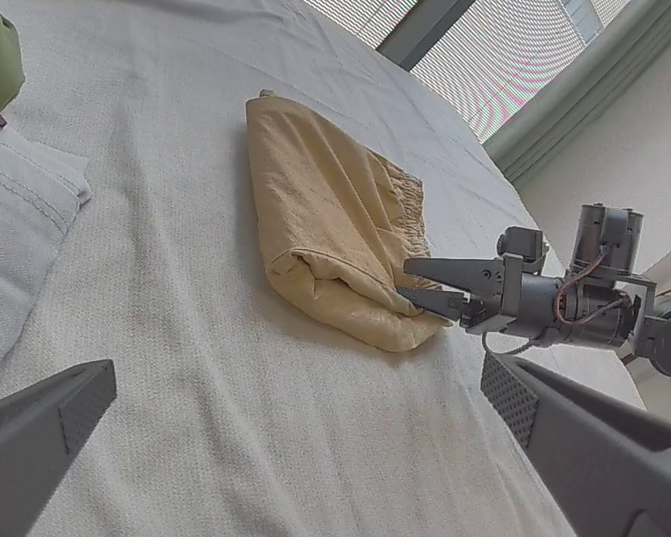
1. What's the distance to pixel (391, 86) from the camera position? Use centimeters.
Approx. 98.8 centimeters.
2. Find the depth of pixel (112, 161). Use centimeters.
Approx. 25.2 centimeters.
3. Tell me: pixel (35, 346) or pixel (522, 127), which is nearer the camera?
Pixel (35, 346).
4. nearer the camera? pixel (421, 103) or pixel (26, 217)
Pixel (26, 217).
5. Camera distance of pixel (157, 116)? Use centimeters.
Approx. 30.6 centimeters.
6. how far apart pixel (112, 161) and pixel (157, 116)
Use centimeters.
Approx. 7.9 centimeters.
